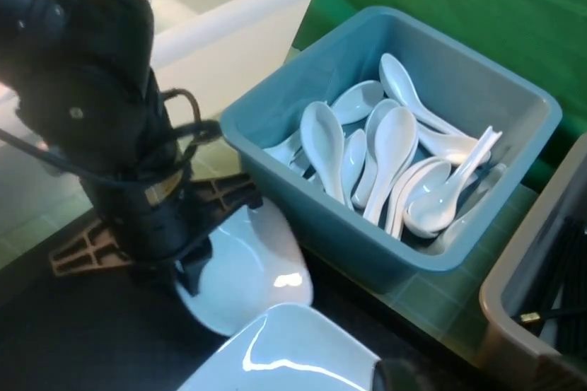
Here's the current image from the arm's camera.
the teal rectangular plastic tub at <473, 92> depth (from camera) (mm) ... 625
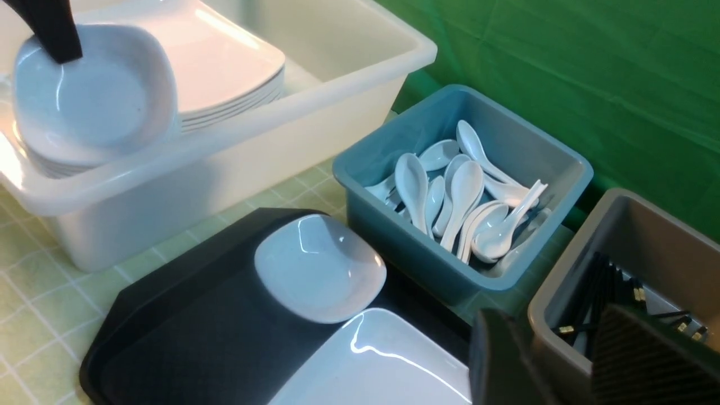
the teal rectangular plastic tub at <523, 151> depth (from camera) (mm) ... 656
